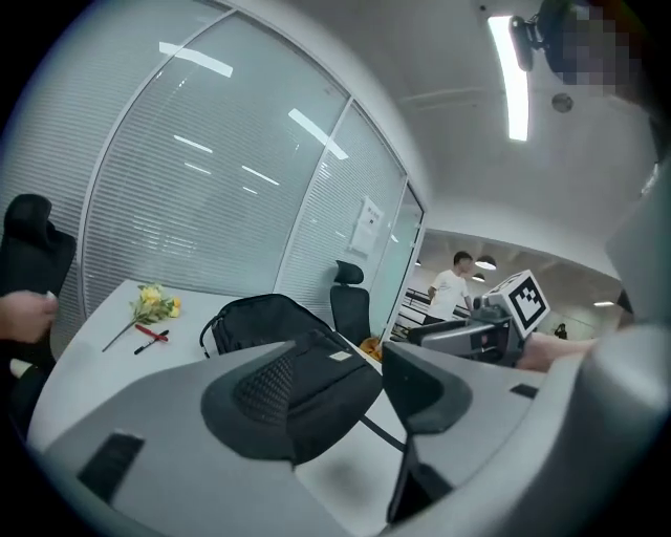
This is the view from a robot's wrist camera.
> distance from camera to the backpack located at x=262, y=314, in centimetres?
43.4 cm
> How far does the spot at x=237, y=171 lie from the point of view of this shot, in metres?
0.653 m
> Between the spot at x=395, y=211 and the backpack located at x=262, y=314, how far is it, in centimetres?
174.9 cm
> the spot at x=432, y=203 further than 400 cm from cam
no
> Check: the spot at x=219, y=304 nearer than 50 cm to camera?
no
